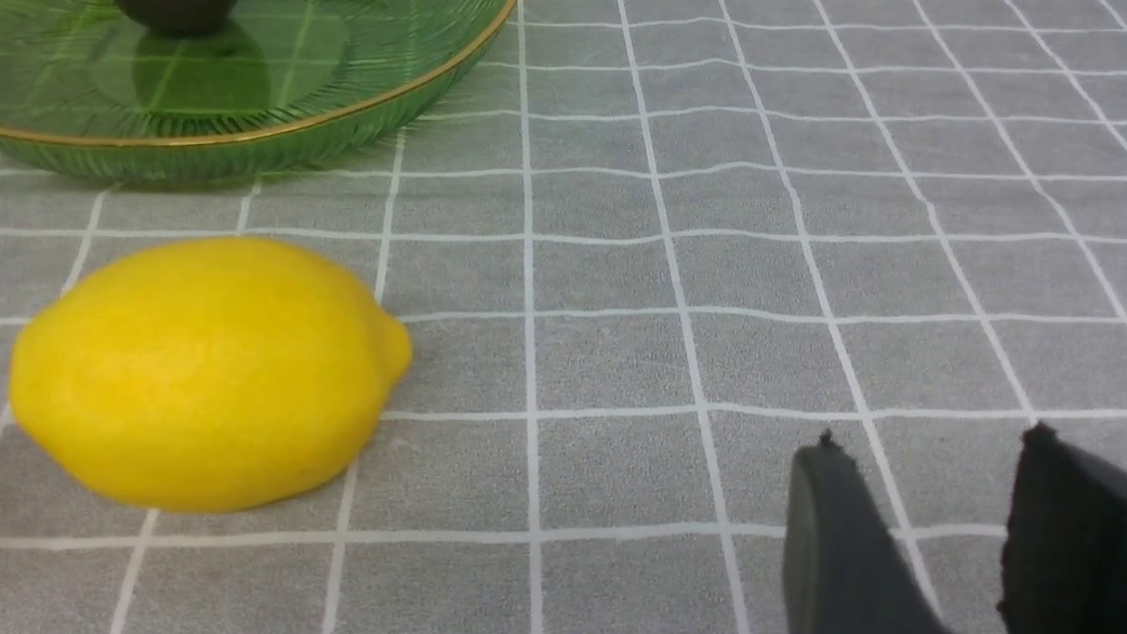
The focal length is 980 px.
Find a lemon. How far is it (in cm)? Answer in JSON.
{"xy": [211, 365], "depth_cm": 21.3}
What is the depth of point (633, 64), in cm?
41.6
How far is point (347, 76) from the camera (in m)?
0.400
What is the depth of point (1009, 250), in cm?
33.1
